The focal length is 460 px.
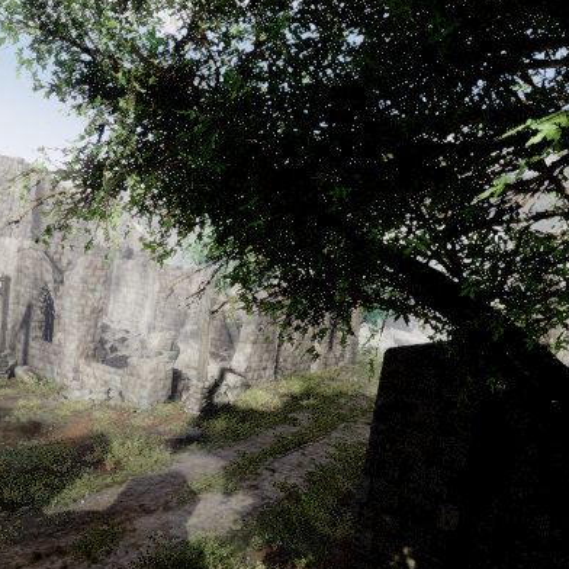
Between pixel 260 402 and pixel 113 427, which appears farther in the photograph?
pixel 260 402

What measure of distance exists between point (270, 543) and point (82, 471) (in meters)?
5.12

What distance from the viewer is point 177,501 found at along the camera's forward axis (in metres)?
10.2

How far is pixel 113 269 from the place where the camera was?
39.3m

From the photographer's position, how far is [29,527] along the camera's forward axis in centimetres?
825

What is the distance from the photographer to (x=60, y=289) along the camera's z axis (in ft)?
69.6

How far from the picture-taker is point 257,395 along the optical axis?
20277mm

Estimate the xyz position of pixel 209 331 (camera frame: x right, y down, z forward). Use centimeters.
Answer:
(-293, 186, 1747)

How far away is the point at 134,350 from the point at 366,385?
14.4 meters

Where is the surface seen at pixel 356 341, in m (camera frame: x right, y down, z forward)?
(4.98, 4.30, 34.36)

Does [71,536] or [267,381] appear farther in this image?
[267,381]

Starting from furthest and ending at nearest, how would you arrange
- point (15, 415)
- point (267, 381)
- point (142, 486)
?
point (267, 381) > point (15, 415) > point (142, 486)

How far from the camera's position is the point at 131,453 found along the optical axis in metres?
12.1

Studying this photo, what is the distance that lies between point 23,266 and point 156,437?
44.5 feet

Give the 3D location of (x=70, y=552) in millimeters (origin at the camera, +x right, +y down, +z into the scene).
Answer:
(-3953, 4959, 7783)

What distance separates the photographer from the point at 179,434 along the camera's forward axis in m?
14.7

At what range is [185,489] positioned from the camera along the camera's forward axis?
10.8 metres

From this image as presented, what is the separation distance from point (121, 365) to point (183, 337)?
10135mm

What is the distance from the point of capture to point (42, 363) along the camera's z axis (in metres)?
20.9

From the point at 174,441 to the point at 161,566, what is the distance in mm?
6482

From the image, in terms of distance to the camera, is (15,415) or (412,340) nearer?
(15,415)

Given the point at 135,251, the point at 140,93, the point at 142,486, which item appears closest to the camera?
the point at 140,93

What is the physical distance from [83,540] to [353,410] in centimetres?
1452
